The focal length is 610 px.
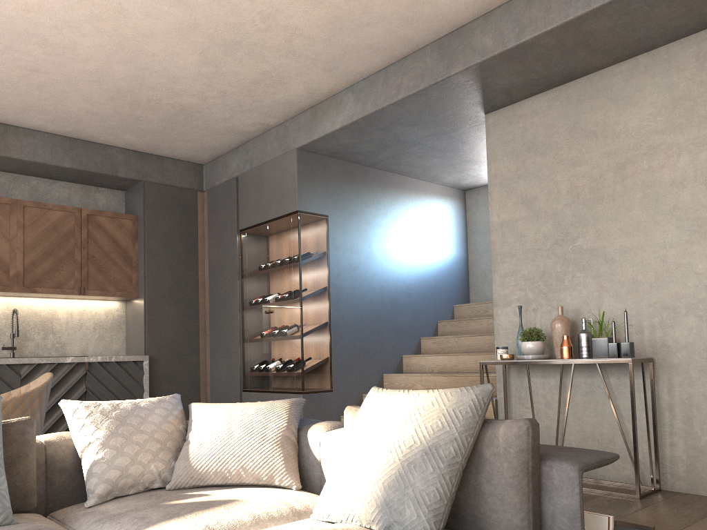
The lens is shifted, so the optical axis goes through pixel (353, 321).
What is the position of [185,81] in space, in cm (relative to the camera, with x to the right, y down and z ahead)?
(-131, -186, 475)

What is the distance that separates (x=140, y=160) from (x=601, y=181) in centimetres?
449

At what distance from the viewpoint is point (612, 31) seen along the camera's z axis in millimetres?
3611

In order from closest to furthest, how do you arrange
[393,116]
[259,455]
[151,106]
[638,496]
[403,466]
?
[403,466] < [259,455] < [638,496] < [393,116] < [151,106]

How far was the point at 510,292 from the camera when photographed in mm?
4611

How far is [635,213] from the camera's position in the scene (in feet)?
12.8

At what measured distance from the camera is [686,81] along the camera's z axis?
370cm

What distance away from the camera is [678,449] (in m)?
3.69

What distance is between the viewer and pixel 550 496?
1663 millimetres

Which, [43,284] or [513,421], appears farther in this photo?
[43,284]

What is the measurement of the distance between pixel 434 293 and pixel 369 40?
297cm

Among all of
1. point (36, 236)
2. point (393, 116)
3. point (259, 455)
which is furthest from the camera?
point (36, 236)

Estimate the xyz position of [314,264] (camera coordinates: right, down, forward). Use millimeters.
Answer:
(-352, -508, 5504)

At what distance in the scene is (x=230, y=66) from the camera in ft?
14.9

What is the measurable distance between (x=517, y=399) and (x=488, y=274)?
252cm

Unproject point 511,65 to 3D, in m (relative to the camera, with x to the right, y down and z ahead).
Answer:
(1.04, -1.68, 4.01)

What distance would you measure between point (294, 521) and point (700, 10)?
3.50 meters

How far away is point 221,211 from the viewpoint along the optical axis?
640 centimetres

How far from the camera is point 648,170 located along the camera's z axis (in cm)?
386

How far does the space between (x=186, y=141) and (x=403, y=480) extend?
522 cm

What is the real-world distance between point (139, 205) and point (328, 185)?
82.1 inches

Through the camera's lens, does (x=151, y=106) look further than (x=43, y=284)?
No
